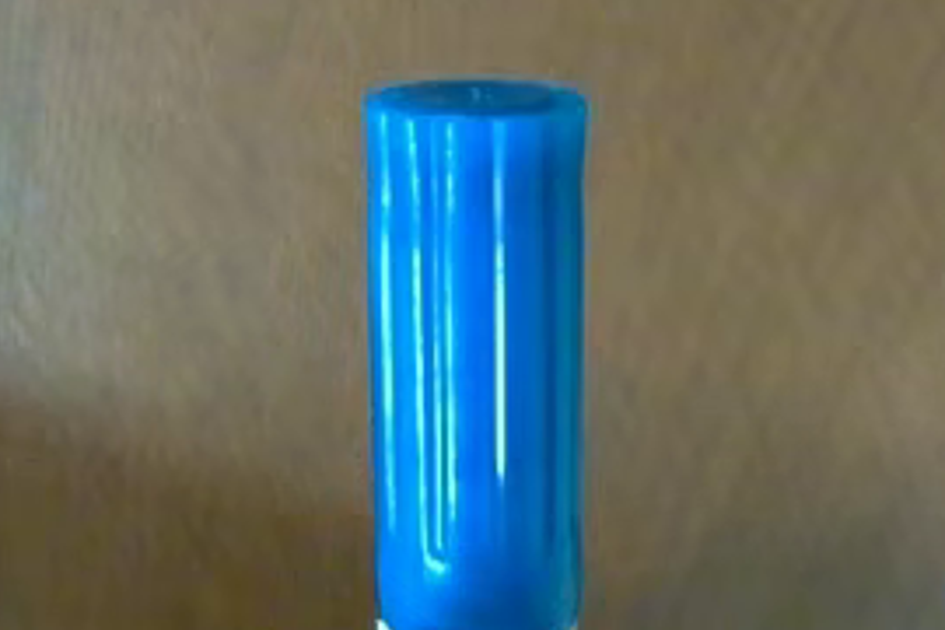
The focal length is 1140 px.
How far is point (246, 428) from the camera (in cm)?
23.0
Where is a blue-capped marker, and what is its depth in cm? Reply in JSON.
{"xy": [474, 134], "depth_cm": 7.0}
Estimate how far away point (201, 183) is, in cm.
21.1
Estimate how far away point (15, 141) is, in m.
0.206
